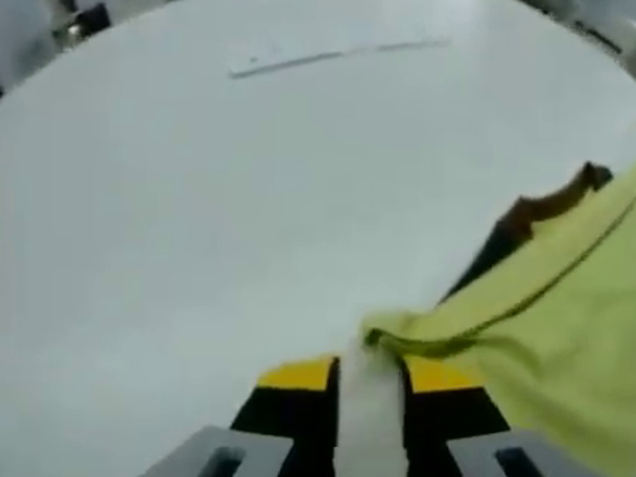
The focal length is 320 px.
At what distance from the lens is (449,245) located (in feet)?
0.622

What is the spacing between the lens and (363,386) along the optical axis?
151mm

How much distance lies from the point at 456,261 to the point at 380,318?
0.250 ft

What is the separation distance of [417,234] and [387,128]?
4.25 inches

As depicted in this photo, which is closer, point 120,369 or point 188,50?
point 120,369

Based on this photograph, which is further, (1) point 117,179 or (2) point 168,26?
(2) point 168,26

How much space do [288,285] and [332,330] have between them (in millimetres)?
37

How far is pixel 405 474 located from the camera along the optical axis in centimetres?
12.2

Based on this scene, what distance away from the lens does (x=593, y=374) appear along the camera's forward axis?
12.4cm

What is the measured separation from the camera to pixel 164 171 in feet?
0.811

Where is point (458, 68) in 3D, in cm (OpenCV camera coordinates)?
(16.0, -20.2, 31.1)

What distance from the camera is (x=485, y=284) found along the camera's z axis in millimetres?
153

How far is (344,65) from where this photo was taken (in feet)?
1.046

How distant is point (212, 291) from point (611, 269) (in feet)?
0.900

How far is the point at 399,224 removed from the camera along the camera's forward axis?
7.93 inches

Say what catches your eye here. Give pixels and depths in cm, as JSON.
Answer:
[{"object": "thin pale strip", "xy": [323, 54], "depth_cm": 33.7}, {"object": "white table", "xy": [173, 201], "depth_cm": 22.8}, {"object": "yellow garment", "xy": [578, 321], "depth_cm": 14.3}, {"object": "brown collar", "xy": [555, 197], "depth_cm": 19.4}]

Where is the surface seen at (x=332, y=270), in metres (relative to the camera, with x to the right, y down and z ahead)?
(0.008, 0.019, 0.188)

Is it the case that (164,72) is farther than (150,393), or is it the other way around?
(164,72)
